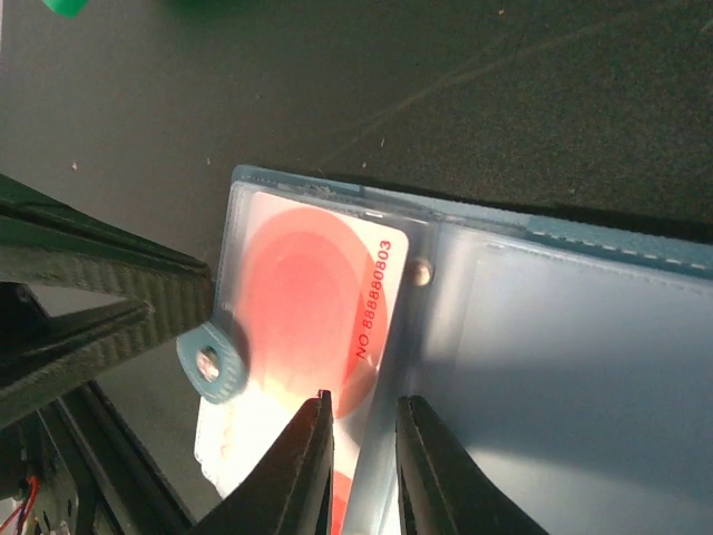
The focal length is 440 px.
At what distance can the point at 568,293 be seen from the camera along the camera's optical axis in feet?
0.259

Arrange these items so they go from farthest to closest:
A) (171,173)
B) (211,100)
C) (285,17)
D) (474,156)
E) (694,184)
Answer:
(171,173)
(211,100)
(285,17)
(474,156)
(694,184)

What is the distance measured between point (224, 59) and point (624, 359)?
15.5 centimetres

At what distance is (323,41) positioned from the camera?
12.4 cm

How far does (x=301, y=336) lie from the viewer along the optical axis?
110 mm

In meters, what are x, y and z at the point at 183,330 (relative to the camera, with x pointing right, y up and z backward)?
(-0.047, -0.017, -0.120)

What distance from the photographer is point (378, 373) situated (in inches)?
3.76

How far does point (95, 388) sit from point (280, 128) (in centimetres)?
21.1

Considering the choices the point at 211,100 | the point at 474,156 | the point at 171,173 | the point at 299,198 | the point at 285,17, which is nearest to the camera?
the point at 474,156

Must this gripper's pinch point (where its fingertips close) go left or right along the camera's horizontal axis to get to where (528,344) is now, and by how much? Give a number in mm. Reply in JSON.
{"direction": "right", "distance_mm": 31}

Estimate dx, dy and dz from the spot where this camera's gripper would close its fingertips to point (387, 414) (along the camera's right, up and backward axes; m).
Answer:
(0.005, 0.000, -0.004)

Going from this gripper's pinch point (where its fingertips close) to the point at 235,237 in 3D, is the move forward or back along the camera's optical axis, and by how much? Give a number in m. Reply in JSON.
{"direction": "forward", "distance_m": 0.035}

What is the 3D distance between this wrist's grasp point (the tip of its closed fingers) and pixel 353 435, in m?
0.007

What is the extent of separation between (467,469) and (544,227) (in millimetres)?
46

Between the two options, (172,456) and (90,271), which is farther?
(172,456)

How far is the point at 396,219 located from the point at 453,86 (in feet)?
0.106

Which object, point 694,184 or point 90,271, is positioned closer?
point 694,184

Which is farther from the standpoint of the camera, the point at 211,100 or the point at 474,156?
the point at 211,100

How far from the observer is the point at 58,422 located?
27.4 centimetres

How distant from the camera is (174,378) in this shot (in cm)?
18.2

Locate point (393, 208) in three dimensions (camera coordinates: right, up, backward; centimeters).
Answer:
(1.0, 1.4, -10.1)

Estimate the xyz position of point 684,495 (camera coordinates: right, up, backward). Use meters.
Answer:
(0.054, -0.036, -0.070)

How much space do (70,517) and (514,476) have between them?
10.34 inches

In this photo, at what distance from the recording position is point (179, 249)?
178 millimetres

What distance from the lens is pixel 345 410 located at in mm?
101

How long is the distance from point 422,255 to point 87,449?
0.821 ft

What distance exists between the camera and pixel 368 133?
0.113 meters
